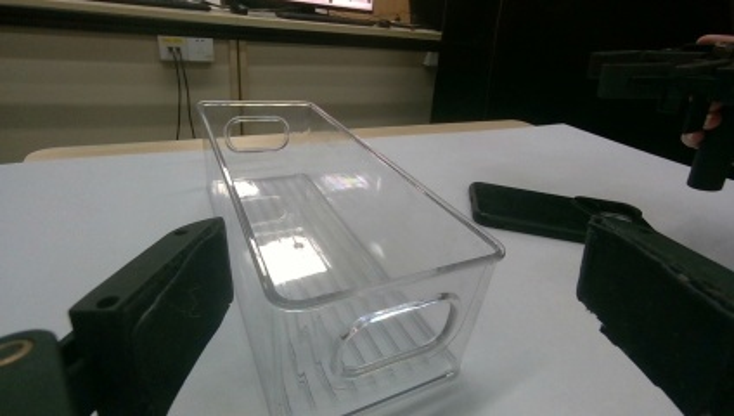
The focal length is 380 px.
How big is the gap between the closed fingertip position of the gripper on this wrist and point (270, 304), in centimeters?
4.5

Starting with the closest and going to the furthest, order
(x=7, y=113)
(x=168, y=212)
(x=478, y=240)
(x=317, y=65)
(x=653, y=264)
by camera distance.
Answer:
(x=653, y=264) < (x=478, y=240) < (x=168, y=212) < (x=7, y=113) < (x=317, y=65)

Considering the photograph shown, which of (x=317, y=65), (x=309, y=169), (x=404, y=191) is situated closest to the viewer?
(x=404, y=191)

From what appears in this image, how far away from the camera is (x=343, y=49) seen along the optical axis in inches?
63.69

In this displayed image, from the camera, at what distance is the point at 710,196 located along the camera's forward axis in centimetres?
45.2

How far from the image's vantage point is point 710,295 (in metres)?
0.060

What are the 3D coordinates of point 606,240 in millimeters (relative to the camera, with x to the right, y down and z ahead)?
(52, 7, 82)

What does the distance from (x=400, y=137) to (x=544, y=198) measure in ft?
0.707

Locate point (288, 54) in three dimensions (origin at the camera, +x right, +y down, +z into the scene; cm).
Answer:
(-31.9, -61.5, 150.4)

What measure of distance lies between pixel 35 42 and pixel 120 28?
0.426 meters

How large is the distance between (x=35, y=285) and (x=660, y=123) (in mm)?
1297

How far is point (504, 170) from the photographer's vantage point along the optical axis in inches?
17.90

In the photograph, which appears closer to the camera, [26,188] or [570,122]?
[26,188]

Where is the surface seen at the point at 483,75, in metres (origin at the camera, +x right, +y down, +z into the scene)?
(0.472, -0.537, 1.521)

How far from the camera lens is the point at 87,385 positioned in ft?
0.184

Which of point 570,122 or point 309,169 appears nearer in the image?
point 309,169

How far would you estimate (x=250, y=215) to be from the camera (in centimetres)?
30.1

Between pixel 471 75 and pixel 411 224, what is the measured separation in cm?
144.8

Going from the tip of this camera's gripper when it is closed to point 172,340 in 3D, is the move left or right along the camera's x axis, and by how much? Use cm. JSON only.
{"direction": "left", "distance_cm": 4.5}

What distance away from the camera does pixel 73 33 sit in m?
1.117

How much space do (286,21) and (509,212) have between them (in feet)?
4.180

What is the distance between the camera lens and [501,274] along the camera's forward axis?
26.9 centimetres

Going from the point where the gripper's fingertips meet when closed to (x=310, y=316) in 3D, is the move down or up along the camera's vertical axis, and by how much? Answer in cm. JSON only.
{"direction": "down", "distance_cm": 2.8}

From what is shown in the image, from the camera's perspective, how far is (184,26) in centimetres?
95.5

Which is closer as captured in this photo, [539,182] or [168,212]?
[168,212]

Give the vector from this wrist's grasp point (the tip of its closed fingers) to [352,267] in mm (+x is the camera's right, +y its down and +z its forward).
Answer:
(-20, 33, 143)

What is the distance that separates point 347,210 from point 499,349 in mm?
149
